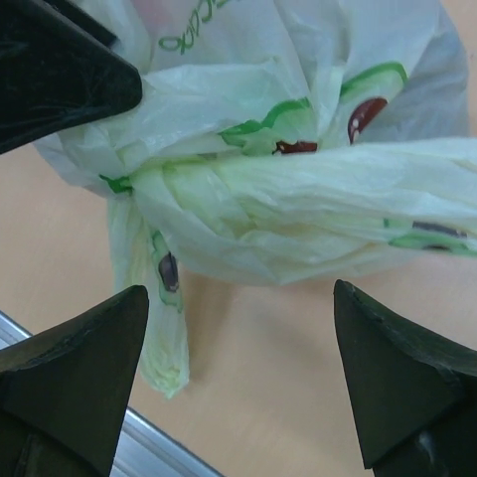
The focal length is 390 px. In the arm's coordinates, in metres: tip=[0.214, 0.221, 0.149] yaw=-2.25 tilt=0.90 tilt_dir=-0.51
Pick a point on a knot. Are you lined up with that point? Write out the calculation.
Knot: at (143, 184)
Where the gripper would land, going straight down: (250, 287)
Gap right in the image ~ -0.034 m
Gap up in the image ~ 0.041 m
Image right, in the arm's axes = (cos(yaw), sin(yaw)) = (cos(-2.25), sin(-2.25)) = (-0.628, -0.778)
Image up, in the arm's axes = (-sin(yaw), cos(yaw)) = (0.778, -0.628)
Move = gap right * image right + gap up * image up = -0.034 * (-0.628, -0.778) + 0.041 * (0.778, -0.628) = (0.053, 0.001) m
New position = tip + move = (0.214, 0.221) + (0.053, 0.001) = (0.267, 0.222) m
Distance to move = sqrt(0.053**2 + 0.001**2) = 0.053 m
Lined up (within 0.02 m)? 0.053 >= 0.02, so no
